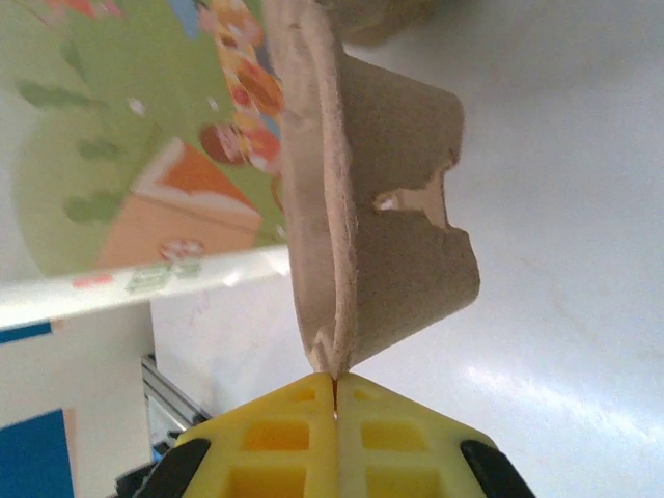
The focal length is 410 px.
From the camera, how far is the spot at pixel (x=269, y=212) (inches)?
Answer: Around 9.9 inches
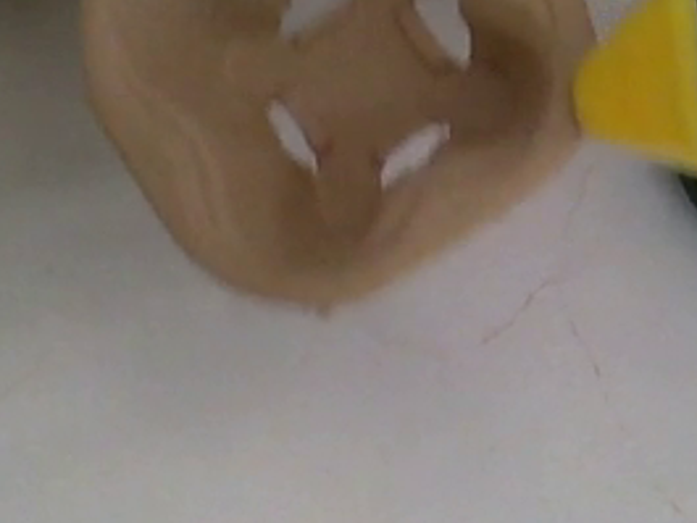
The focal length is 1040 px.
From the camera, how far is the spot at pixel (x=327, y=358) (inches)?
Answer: Around 13.6 inches
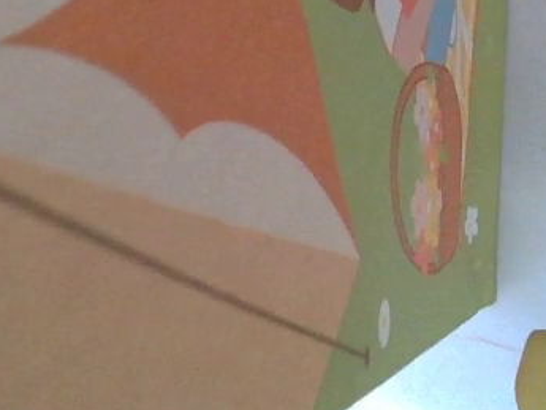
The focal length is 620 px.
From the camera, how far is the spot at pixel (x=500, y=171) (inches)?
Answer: Around 6.1 inches
